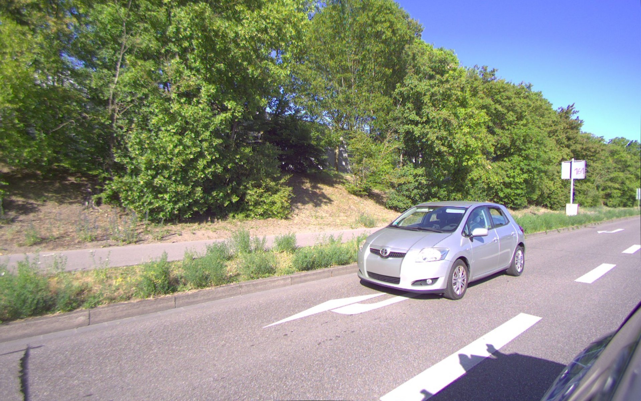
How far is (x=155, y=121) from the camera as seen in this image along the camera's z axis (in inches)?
359

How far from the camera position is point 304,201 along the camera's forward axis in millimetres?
14528

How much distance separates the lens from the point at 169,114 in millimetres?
9050

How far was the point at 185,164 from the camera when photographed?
927 centimetres

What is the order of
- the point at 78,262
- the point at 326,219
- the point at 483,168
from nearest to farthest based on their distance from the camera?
the point at 78,262 → the point at 326,219 → the point at 483,168

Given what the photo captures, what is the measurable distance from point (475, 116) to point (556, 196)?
22842mm

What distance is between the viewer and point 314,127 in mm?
16719

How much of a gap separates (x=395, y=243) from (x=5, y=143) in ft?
29.6

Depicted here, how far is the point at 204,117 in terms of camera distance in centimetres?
927

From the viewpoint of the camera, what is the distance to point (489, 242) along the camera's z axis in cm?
579

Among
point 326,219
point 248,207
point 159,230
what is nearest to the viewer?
point 159,230

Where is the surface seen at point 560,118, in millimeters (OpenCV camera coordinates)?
(25885, -7954, 35123)

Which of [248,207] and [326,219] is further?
[326,219]

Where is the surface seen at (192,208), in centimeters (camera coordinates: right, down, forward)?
(-376, 35, 1004)

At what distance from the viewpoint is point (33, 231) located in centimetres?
716

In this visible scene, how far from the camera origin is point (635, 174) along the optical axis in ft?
180

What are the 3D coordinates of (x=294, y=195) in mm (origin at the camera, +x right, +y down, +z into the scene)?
(-976, -30, 14733)

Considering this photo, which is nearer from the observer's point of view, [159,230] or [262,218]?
[159,230]

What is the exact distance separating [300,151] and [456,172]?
10638mm

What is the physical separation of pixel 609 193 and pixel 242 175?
69.2 metres

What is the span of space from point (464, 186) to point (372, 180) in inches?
279

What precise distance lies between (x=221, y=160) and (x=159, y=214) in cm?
236

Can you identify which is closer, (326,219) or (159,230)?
(159,230)
